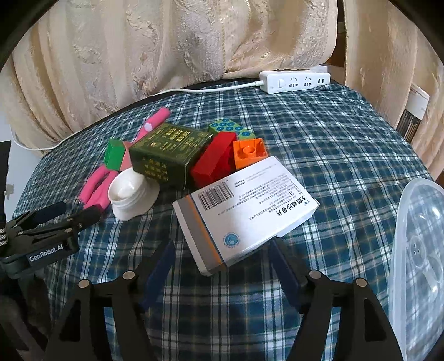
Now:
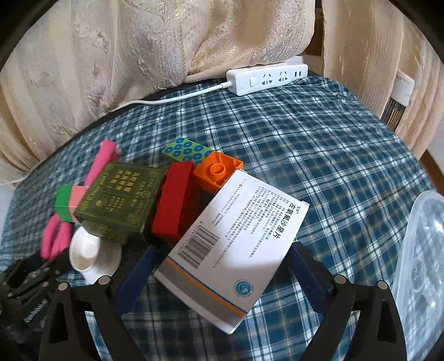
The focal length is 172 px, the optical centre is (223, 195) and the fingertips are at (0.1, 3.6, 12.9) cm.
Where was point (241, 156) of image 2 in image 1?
[267, 135]
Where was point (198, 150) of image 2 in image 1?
[238, 129]
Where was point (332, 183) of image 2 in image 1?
[339, 161]
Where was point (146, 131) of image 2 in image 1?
[188, 112]
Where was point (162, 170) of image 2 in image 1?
[208, 134]
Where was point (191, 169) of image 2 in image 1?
[233, 139]
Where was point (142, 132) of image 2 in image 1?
[184, 112]
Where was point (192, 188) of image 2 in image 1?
[229, 153]
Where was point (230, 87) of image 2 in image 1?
[261, 86]
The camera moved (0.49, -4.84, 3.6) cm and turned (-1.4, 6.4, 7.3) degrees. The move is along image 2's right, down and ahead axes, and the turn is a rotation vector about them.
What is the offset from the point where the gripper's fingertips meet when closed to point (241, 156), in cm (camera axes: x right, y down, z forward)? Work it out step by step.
Same point in image 1: (267, 135)
Lens distortion: too large to triangulate
Depth: about 17.4 cm
Right of the camera: about 1.9 cm
Down from the camera: about -4.1 cm
From the fingertips = (right, down, depth) - fingertips = (1.9, -4.1, 17.4) - (0.1, 3.6, 12.9) = (1.8, -7.7, 4.5) cm
Between the fingers? no
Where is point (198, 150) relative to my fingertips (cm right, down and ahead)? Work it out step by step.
Same point in image 1: (238, 129)
Lens distortion: too large to triangulate
Depth: about 16.8 cm
Right of the camera: about -2.5 cm
Down from the camera: about -4.6 cm
From the fingertips = (right, down, depth) - fingertips = (-2.5, -4.6, 16.8) - (0.1, 3.6, 12.9) = (-2.6, -8.2, 3.9) cm
Between the fingers? no
